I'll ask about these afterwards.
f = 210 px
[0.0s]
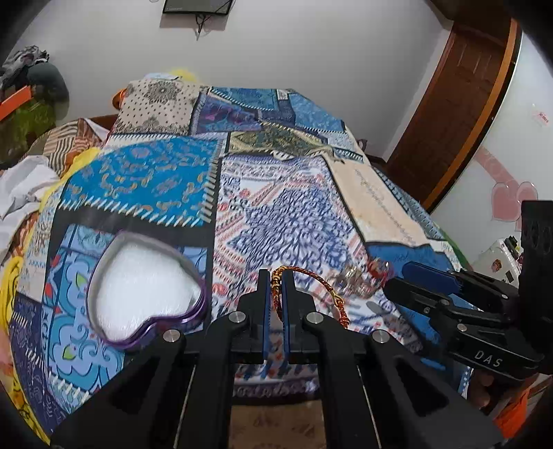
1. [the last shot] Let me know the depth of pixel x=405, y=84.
141 cm
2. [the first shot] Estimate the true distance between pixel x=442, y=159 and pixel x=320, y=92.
114 cm
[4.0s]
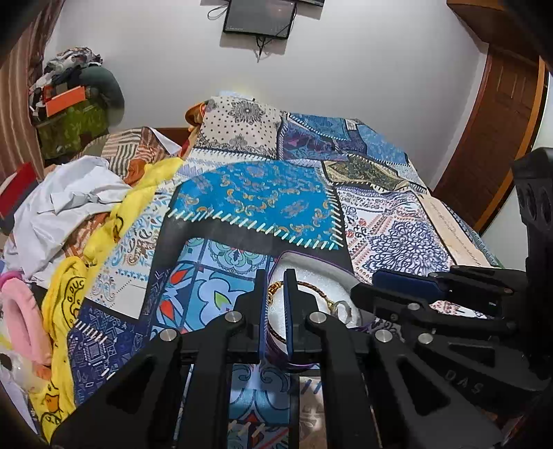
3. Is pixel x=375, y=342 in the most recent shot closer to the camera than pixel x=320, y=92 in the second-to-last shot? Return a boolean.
true
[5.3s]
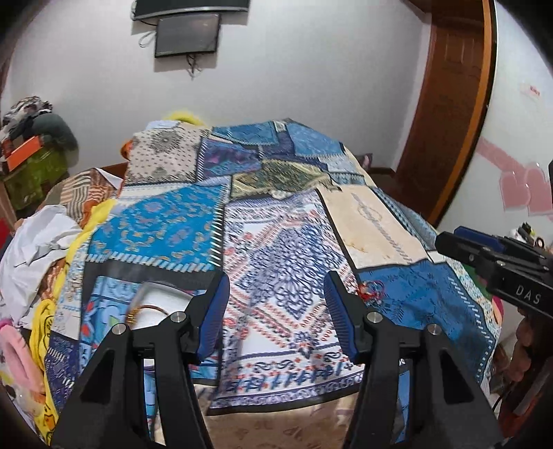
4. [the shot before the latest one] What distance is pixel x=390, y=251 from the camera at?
24 cm
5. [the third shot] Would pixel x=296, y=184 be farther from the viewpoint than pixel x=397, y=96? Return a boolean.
false
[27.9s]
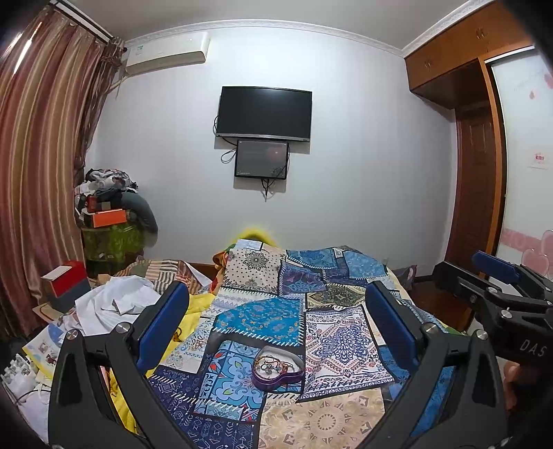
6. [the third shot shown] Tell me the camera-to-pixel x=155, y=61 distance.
87 cm
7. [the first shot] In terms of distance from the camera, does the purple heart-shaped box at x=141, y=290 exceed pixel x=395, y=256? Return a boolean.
false
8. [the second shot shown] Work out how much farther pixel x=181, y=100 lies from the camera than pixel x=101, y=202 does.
74 cm
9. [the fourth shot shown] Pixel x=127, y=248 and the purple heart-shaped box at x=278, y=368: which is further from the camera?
pixel x=127, y=248
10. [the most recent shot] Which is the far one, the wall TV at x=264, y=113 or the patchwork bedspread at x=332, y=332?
the wall TV
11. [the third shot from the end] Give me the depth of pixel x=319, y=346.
7 cm
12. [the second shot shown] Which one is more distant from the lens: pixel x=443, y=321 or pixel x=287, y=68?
pixel x=287, y=68
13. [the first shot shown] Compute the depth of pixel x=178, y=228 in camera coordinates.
21 cm
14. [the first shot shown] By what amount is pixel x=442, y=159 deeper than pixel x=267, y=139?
88 cm
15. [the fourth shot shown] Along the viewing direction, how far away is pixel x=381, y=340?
38 cm
